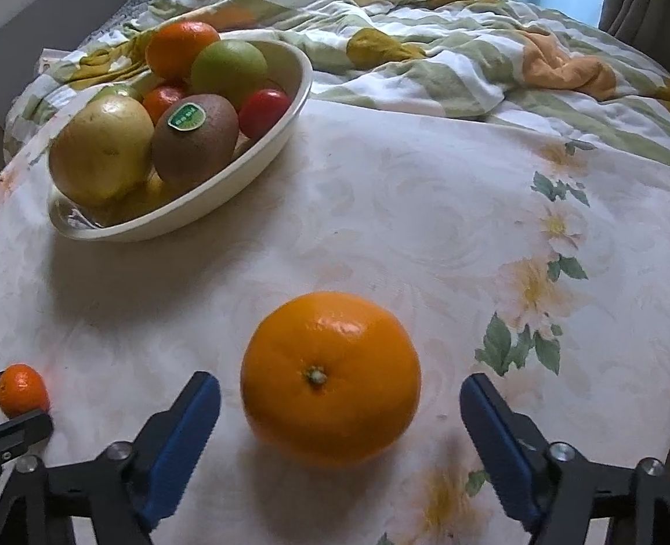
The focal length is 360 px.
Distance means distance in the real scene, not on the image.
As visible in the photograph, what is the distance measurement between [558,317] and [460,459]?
2.90 inches

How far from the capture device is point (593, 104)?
46.6 centimetres

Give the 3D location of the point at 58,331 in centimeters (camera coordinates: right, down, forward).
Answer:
(-17.0, 3.4, 16.9)

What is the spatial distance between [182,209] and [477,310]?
139mm

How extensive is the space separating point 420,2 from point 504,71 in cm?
45.5

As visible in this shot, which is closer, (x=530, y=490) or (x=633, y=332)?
(x=530, y=490)

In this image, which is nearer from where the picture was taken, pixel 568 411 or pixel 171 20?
pixel 568 411

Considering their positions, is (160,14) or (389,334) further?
(160,14)

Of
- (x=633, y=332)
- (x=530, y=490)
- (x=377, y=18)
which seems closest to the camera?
(x=530, y=490)

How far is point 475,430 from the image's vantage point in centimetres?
9.2

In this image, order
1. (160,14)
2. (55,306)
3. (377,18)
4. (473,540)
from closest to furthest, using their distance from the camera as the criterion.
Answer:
1. (473,540)
2. (55,306)
3. (377,18)
4. (160,14)

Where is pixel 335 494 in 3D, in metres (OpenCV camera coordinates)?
(0.000, 0.082, 0.114)

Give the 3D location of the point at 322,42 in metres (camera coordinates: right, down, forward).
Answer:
(-0.024, -0.440, 0.578)

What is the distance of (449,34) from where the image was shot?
601 millimetres

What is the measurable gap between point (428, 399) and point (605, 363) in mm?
81

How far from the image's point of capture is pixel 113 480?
0.186 ft

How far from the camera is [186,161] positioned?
0.165 m

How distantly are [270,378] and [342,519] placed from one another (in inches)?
2.59

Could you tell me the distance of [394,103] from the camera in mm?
414

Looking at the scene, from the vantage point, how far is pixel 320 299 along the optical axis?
0.108m

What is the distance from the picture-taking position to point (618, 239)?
0.464ft

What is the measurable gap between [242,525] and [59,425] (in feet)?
0.396

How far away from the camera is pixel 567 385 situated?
0.117 meters
